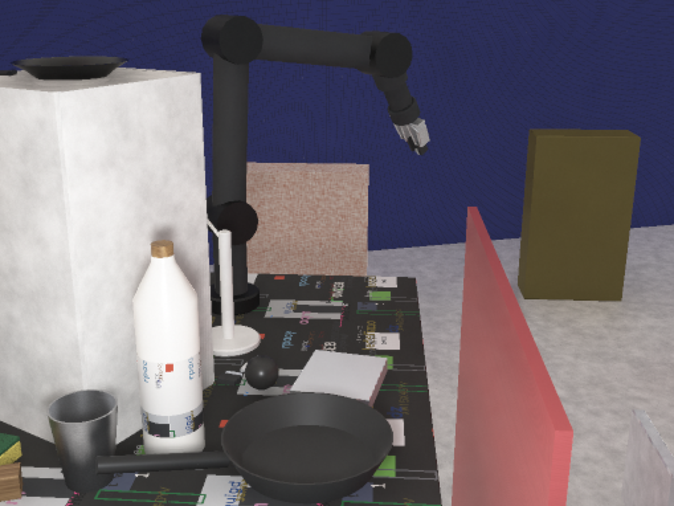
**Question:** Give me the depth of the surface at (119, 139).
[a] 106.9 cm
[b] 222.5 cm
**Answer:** [a]

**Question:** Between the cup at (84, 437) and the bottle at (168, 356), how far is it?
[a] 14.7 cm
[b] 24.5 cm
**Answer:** [a]

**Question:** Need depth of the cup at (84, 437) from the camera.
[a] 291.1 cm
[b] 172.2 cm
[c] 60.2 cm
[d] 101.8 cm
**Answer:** [d]

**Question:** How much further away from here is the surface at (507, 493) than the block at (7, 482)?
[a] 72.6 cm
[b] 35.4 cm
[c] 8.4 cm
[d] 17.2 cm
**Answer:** [d]

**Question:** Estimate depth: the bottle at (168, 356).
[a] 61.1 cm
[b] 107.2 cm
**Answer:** [b]

